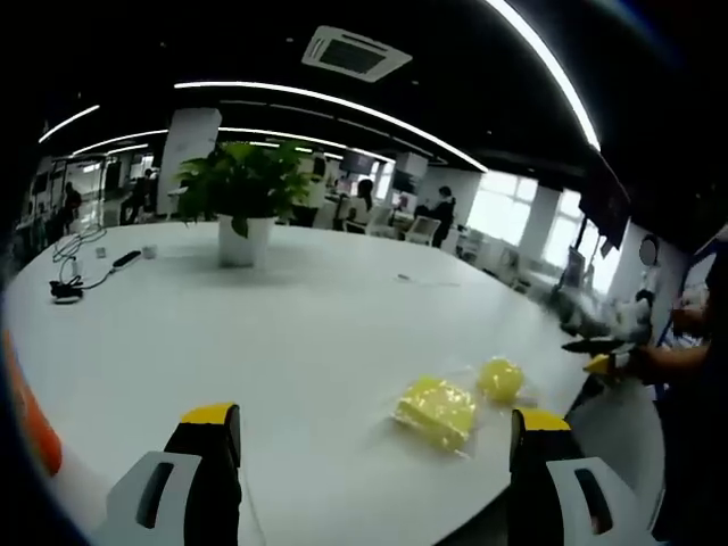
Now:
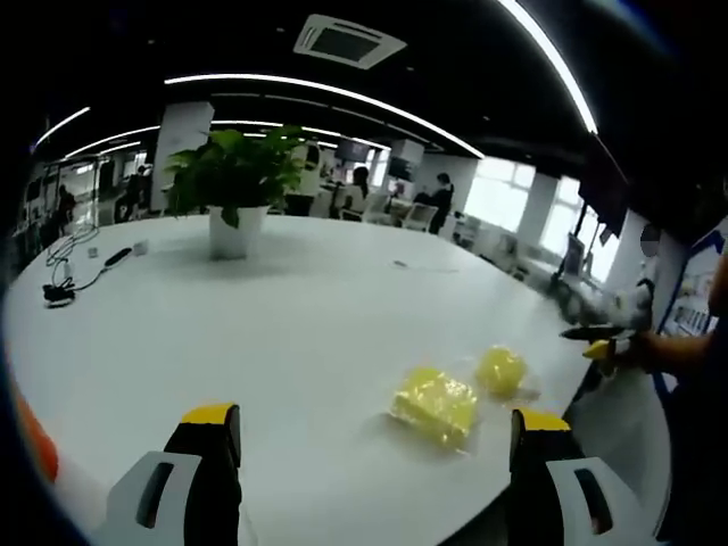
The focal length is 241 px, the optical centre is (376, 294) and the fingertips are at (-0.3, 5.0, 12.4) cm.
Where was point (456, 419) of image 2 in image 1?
[456, 423]
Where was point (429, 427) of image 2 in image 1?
[430, 430]
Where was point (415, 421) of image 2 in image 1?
[417, 424]
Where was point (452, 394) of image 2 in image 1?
[452, 400]
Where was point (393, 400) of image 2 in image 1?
[397, 405]
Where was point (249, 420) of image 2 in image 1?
[251, 422]
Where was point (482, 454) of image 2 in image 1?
[481, 456]
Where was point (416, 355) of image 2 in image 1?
[419, 365]
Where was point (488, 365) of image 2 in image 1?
[487, 375]
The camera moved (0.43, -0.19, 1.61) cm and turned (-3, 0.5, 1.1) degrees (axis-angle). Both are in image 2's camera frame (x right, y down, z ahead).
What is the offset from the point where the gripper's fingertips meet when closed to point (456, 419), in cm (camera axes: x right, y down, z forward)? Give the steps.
Same point in image 1: (456, 423)
Lens distortion: too large to triangulate
Depth by eye: about 21.2 cm
Right of the camera: about 8.2 cm
Down from the camera: about 12.6 cm
From the fingertips = (right, down, depth) - fingertips = (8.2, 12.6, 21.2) - (-0.3, 5.0, 12.4) = (8.5, 7.6, 8.8) cm
Between the fingers? no
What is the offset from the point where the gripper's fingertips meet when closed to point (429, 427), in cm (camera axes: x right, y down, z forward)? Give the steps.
Same point in image 1: (430, 430)
Lens distortion: too large to triangulate
Depth by eye: about 20.8 cm
Right of the camera: about 5.2 cm
Down from the camera: about 13.0 cm
From the fingertips = (right, down, depth) - fingertips = (5.2, 13.0, 20.8) - (-0.3, 5.0, 12.4) = (5.5, 8.0, 8.4) cm
Between the fingers? no
